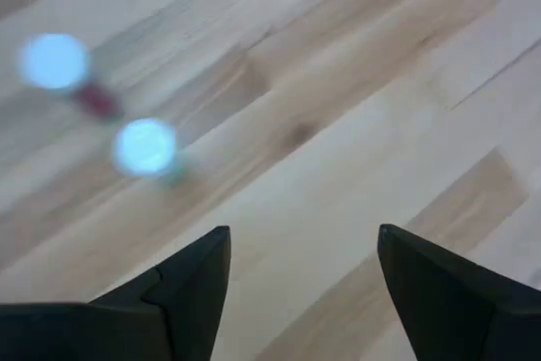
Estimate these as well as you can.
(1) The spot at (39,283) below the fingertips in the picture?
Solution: yes
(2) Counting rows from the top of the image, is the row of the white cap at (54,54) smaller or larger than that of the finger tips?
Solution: smaller
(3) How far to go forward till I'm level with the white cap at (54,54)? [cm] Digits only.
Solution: 5.9
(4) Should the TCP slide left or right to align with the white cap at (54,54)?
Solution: left
